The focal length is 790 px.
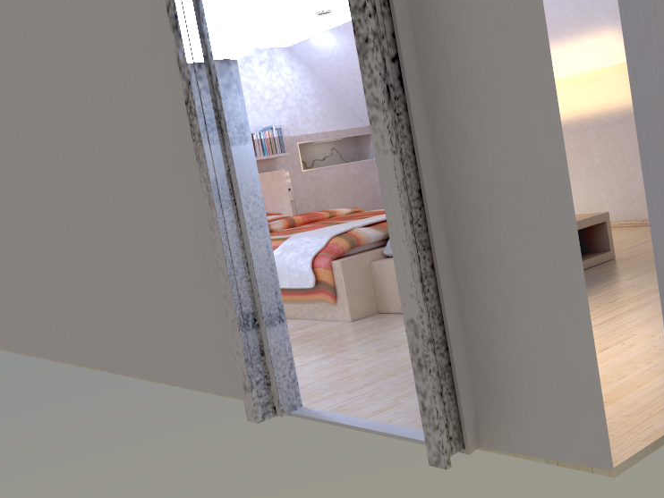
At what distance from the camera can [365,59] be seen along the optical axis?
2.08 metres

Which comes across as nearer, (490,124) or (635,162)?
(490,124)

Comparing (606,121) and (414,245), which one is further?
(606,121)

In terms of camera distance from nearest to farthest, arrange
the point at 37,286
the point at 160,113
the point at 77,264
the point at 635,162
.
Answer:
the point at 160,113, the point at 77,264, the point at 37,286, the point at 635,162

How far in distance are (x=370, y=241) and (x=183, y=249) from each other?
156 cm

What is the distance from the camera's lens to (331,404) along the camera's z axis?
9.69ft

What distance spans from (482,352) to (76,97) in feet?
8.93

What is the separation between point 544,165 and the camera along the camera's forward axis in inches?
75.4

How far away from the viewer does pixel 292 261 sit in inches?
188

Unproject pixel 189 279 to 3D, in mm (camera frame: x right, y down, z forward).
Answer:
(-622, 133, 3475)

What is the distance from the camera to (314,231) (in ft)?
16.6

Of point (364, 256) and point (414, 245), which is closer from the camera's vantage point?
point (414, 245)

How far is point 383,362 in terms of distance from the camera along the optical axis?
3.45m

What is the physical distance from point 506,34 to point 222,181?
127cm

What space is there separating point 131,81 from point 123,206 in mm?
641

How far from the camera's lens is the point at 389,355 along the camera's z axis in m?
3.56

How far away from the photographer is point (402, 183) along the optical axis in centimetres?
209

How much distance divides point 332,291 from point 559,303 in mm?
2670

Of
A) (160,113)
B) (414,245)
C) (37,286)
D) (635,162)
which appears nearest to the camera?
(414,245)

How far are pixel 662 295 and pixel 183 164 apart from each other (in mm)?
1984

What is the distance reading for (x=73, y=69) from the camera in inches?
157

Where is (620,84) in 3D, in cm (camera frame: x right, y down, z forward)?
(231, -132, 629)

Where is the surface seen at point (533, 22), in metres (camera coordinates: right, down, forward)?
(0.48, -0.53, 1.86)
